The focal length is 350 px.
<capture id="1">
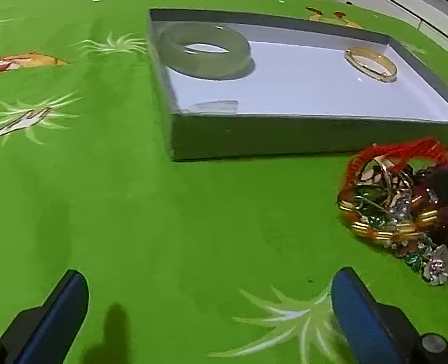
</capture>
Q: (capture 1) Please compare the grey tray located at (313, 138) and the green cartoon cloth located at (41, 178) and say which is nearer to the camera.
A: The green cartoon cloth
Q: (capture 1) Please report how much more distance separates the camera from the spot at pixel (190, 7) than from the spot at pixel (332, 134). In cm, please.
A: About 17.7 cm
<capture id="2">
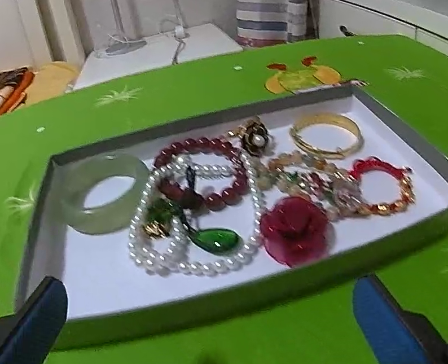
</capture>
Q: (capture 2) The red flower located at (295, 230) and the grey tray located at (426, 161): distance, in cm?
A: About 12.9 cm
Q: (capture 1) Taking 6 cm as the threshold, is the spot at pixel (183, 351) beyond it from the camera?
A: Yes
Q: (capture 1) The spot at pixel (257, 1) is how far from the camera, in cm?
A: About 46.1 cm
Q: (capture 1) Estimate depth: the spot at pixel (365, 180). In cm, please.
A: About 19.3 cm
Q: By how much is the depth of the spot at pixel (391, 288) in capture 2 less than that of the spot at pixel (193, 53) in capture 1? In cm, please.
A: 7.3 cm
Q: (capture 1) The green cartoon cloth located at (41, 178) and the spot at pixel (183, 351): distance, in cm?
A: About 11.7 cm
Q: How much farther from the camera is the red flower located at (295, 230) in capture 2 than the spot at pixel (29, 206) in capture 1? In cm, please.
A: 3.8 cm
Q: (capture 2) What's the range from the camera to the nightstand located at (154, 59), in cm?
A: About 102.0 cm
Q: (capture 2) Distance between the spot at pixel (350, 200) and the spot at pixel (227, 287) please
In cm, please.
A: About 10.6 cm
